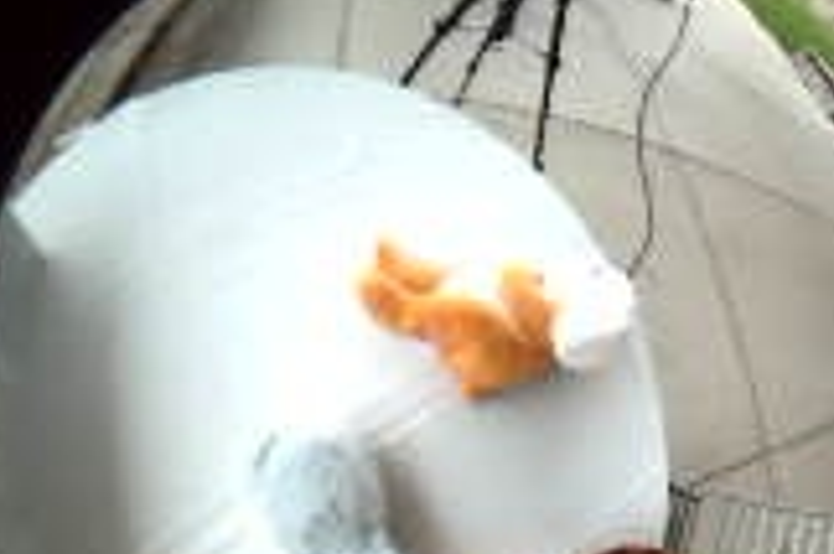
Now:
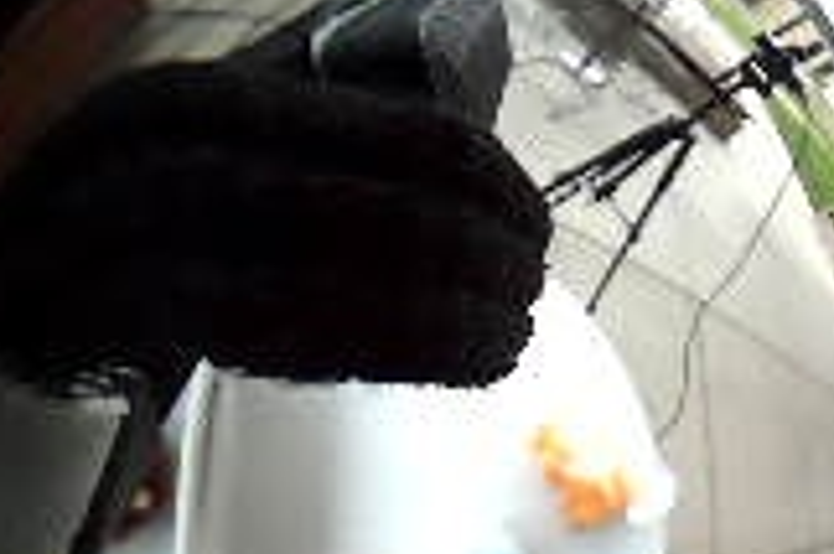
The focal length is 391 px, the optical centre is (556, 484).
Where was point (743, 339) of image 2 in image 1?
[739, 193]
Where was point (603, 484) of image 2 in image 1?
[491, 307]
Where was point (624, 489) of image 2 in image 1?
[533, 311]
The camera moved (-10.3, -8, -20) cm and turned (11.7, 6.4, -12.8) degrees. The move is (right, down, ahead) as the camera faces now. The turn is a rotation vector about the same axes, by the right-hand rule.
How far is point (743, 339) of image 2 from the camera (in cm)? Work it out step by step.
Same point in image 1: (739, 193)
Lens distortion: too large to triangulate
Estimated depth ~ 230.6 cm
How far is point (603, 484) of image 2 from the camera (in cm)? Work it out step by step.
Same point in image 1: (491, 307)
Lens distortion: too large to triangulate
Estimated depth ~ 45.1 cm
